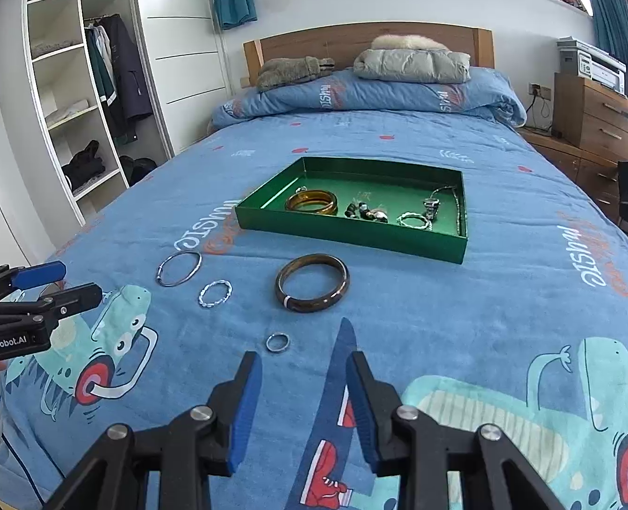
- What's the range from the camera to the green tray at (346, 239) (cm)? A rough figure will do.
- 34 cm.
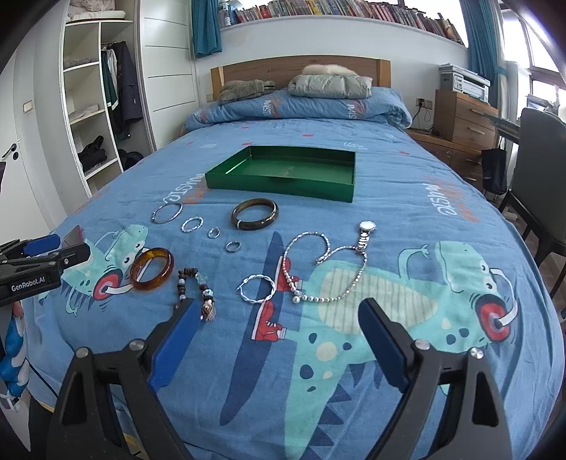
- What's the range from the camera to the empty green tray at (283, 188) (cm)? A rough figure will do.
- 39 cm.
